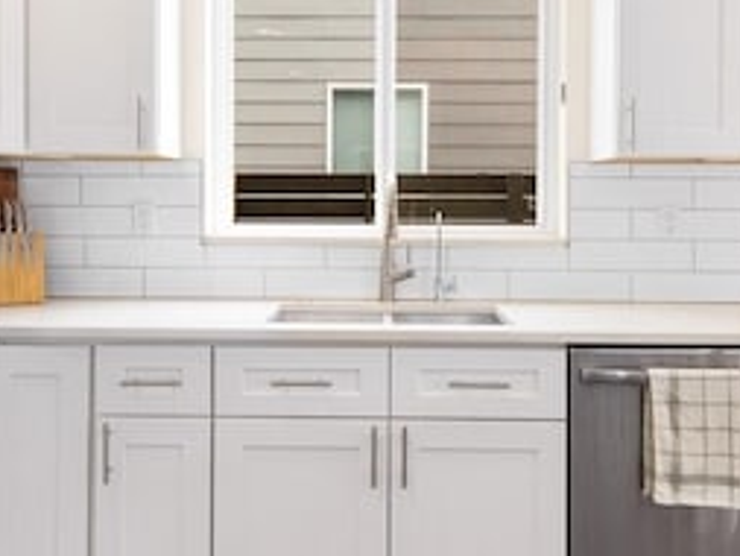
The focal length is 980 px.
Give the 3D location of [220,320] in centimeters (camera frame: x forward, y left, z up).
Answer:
(265, 40, -11)

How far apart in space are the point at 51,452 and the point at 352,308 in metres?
0.98

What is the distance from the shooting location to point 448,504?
2.55 meters

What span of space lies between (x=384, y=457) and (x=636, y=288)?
1.09 metres

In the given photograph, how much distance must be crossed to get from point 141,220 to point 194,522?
1.03 m

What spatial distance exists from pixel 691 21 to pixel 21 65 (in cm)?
189

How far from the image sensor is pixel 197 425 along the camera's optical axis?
8.34 ft

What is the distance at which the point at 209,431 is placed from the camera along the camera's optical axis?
254 cm

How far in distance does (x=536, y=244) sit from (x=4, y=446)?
1.66m

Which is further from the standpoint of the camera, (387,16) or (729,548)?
(387,16)

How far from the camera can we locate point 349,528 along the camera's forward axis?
2555 mm

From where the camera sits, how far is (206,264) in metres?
3.15

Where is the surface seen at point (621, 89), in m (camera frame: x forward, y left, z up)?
(2.74, -0.71, 0.53)

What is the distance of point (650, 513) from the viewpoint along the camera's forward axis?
2.53 meters

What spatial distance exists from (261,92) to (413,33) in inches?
21.5

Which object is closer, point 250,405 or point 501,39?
point 250,405

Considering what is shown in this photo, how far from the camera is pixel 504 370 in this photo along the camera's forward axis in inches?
99.6

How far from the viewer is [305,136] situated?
3268 mm

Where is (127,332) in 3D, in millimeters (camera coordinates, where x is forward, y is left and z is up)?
(2496, 614, -132)

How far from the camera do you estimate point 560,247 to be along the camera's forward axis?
3124 millimetres
